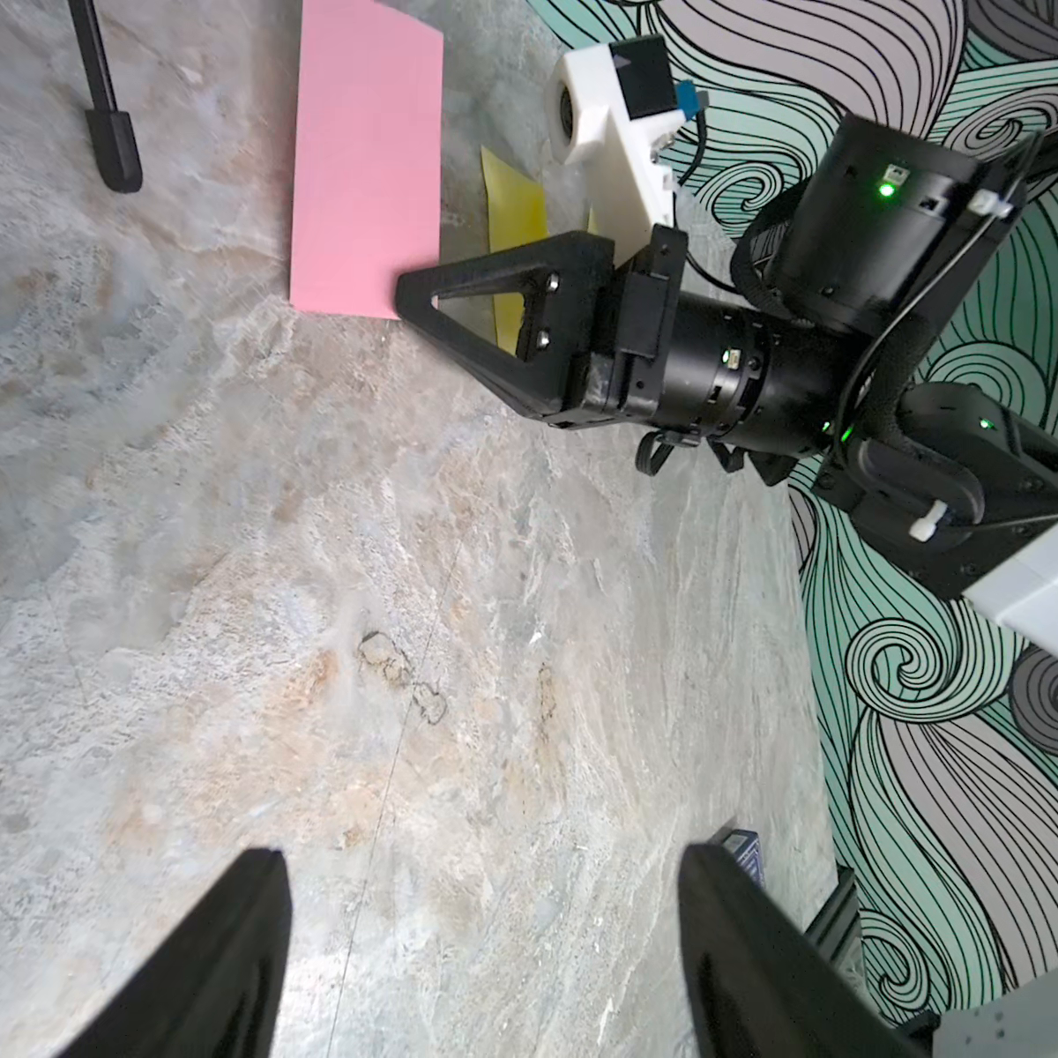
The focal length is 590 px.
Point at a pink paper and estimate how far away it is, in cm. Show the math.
Position in the image: (367, 137)
Opposite edges: (296, 156), (440, 160)
Apparent size = √((440 − 296)² + (160 − 156)²) = 144 px
True size ≈ 6.6 cm
Distance from the camera = focal length × true size / apparent size = 590 × 6.6 / 144 = 27.0 cm
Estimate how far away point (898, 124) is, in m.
0.62
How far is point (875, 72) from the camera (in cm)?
56.4
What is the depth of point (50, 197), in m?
0.19
